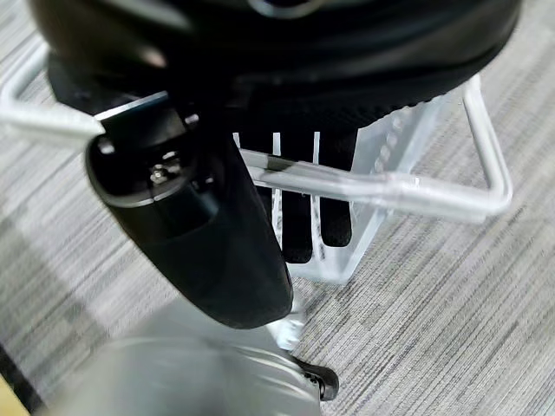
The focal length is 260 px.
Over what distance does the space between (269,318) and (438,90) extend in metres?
0.083

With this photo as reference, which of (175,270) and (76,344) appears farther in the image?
(76,344)

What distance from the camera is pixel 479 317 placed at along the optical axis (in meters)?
0.579

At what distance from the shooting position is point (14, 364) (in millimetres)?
633

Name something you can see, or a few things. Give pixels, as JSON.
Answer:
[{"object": "basket handle", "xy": [390, 185]}]

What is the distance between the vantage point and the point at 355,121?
0.244 feet

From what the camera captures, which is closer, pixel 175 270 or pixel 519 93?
pixel 175 270

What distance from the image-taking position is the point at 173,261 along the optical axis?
0.203 feet

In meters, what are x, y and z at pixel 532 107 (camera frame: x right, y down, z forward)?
(0.654, -0.278, 0.659)

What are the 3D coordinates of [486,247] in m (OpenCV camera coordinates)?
(0.486, 0.073, 0.605)

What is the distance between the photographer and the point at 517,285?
0.586 meters

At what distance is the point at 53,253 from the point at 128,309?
26.2 centimetres

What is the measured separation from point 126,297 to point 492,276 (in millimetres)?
866

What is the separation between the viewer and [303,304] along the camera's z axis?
2.006 ft

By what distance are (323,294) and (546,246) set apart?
52.6 centimetres

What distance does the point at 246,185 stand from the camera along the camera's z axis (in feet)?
0.205

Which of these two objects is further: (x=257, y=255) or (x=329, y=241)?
(x=329, y=241)

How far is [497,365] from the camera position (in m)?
0.561
